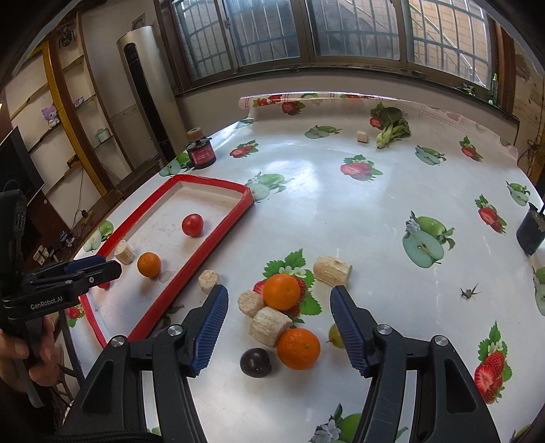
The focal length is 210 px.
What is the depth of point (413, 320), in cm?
16.3
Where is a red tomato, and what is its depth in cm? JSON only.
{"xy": [191, 225], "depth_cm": 27.2}
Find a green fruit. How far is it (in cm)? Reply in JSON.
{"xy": [421, 246], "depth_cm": 21.4}
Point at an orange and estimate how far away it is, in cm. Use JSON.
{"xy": [298, 346], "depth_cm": 14.5}
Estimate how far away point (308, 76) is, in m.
1.045
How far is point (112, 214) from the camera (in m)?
0.359
